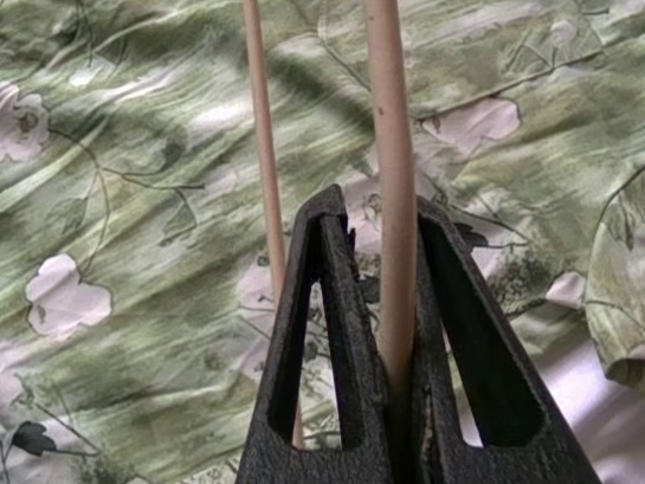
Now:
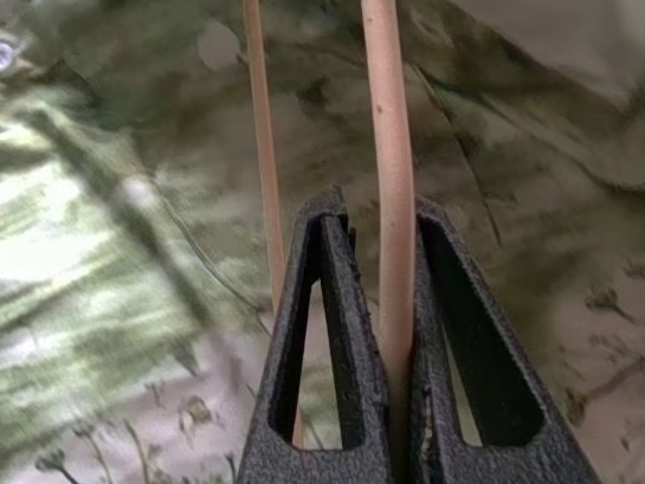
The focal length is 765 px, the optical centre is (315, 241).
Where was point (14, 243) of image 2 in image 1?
[199, 102]
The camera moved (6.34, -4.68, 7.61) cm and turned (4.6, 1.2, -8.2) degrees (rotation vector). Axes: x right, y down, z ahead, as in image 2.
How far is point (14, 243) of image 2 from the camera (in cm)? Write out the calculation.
Match in image 1: (199, 102)
Lens distortion: small
Without the rotation = (199, 102) rotated by (-4.6, -1.2, 8.2) degrees = (201, 148)
Parallax in x = 201 - 14 = 187 px
Pixels from centre = 201 - 315 = -114 px
Depth = (focal length · move right - pixels from centre · move ahead) / parallax = (765 · 6.34 - (-114) · 7.61) / 187 = (4850.1 - (-867.54)) / 187 = 5717.64 / 187 = 30.6 cm
